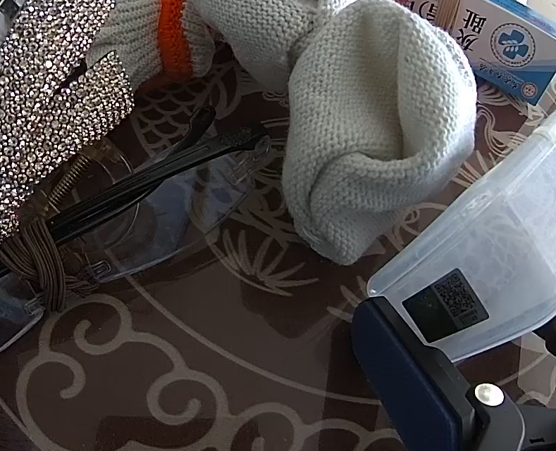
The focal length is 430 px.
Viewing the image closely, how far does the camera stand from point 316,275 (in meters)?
0.13

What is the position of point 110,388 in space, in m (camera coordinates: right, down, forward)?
(-0.042, 0.044, 0.103)

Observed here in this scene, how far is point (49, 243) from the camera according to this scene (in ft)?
0.29

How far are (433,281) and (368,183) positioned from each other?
2.9 cm

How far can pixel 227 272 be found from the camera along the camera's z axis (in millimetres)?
126

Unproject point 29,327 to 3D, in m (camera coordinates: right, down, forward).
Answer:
(-0.067, 0.031, 0.105)

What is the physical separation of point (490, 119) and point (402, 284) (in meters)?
0.12

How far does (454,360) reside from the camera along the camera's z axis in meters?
0.10

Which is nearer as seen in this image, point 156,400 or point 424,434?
point 424,434

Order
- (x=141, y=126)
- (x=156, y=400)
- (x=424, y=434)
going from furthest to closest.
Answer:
1. (x=141, y=126)
2. (x=156, y=400)
3. (x=424, y=434)

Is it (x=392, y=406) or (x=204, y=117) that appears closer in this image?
(x=392, y=406)

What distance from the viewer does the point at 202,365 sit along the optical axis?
11.1cm

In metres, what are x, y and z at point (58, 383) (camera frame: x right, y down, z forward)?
(-0.056, 0.044, 0.100)

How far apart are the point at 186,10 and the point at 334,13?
0.06m

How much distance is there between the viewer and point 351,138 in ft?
0.29

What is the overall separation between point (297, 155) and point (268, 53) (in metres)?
0.03

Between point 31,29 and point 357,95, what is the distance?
6.9cm

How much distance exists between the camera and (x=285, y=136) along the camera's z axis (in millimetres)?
157

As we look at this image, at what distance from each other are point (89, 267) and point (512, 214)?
0.363 feet

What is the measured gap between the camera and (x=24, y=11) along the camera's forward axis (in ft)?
0.21

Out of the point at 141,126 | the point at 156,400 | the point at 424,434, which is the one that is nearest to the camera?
the point at 424,434

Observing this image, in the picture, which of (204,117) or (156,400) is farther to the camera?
(204,117)

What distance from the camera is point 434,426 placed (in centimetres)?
7.8
